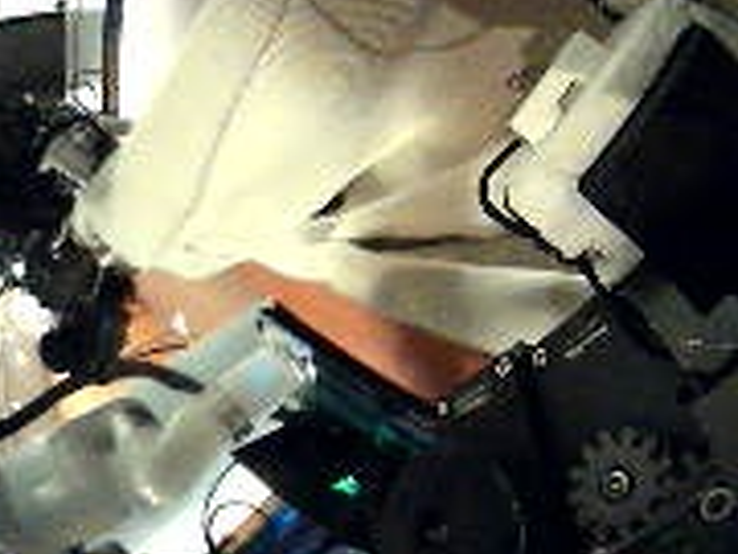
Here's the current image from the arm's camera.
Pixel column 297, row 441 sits 60 cm from the camera.
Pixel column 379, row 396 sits 45 cm from the camera.
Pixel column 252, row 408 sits 46 cm from the camera.
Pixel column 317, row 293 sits 33 cm from the camera.
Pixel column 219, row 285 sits 235 cm from the camera.
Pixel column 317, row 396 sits 56 cm from the camera.
